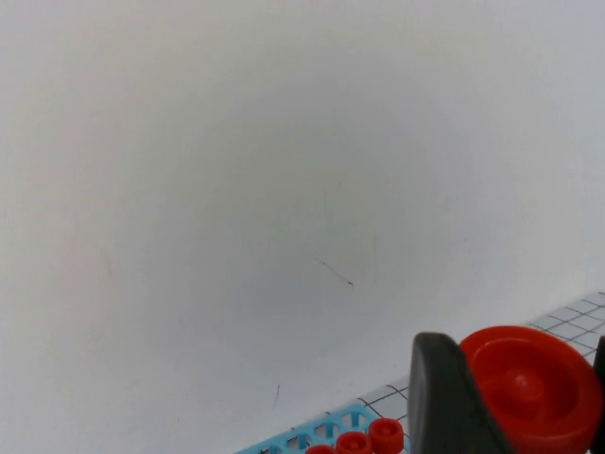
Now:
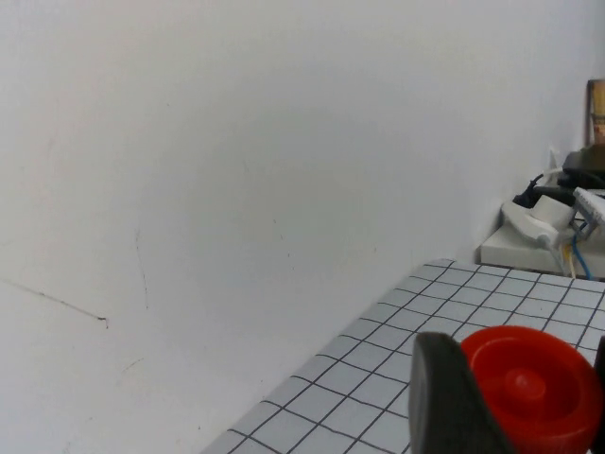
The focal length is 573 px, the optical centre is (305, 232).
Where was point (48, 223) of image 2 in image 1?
[332, 223]
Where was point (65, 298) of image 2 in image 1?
[334, 265]
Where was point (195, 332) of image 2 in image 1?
[402, 301]
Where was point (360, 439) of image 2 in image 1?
hidden
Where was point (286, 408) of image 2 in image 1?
hidden
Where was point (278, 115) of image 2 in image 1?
[478, 161]
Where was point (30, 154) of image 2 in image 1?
[329, 185]
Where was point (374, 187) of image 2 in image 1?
[556, 217]
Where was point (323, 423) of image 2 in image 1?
hidden
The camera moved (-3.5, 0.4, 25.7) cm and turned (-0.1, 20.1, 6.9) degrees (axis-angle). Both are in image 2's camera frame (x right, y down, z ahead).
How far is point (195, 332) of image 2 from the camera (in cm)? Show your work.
Match in image 1: (402, 301)
Lens distortion: small
Without the rotation = (402, 301) rotated by (0.1, -20.1, -6.9) degrees = (207, 300)
Parallax in y = 300 - 332 = -32 px
Pixels from centre = 300 - 232 = 68 px
Depth = (focal length * move down - pixels from centre * move ahead) / parallax = (573 * 0.4 - 68 * 25.7) / (-32) = (229.2 - 1747.6) / (-32) = -1518.4 / (-32) = 47.5 cm
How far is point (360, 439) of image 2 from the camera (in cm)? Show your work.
Match in image 1: hidden, so can't triangulate
Depth ~ 49.6 cm
